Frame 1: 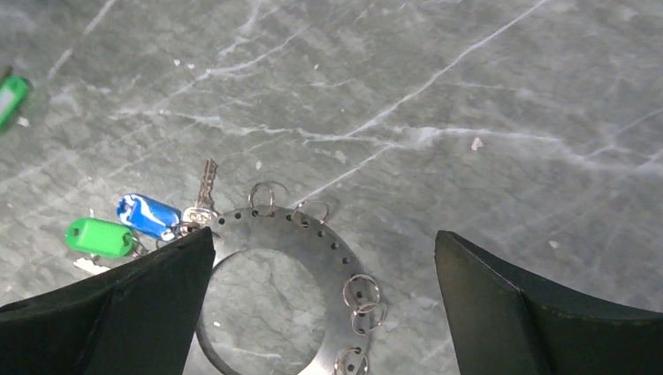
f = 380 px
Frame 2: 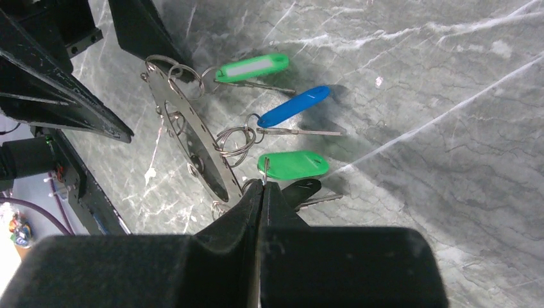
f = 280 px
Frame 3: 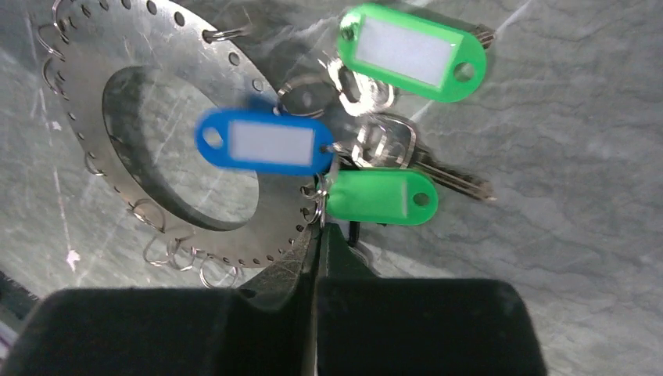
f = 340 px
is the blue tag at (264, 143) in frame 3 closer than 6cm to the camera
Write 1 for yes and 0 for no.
0
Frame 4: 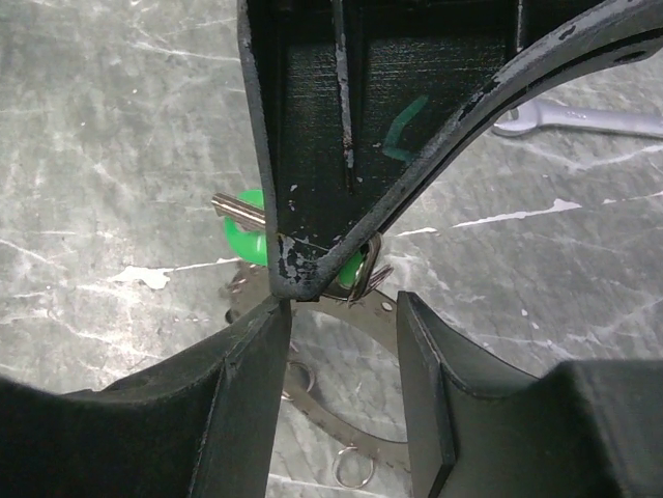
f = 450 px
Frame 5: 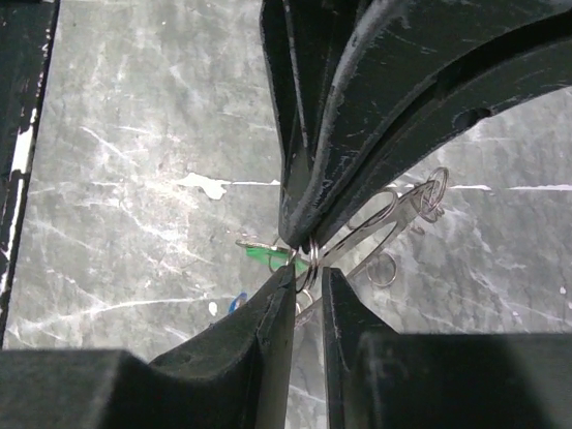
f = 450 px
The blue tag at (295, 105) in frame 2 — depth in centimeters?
16.2
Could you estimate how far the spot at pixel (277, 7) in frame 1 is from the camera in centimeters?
26.1
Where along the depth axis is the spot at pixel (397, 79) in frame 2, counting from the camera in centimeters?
15.0
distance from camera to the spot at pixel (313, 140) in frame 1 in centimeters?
25.1
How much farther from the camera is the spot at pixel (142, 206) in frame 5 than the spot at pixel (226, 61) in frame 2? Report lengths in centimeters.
9.3
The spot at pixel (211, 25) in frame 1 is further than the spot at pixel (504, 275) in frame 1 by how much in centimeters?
17.4
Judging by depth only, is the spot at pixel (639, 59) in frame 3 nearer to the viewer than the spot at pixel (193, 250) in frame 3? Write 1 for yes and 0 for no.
1
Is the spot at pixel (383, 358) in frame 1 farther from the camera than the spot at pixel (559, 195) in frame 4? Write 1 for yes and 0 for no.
0
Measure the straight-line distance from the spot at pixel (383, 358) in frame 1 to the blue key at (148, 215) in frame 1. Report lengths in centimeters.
18.0
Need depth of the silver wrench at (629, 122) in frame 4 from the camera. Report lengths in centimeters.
34.5
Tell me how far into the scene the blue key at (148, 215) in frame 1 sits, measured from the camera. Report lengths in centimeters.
25.8
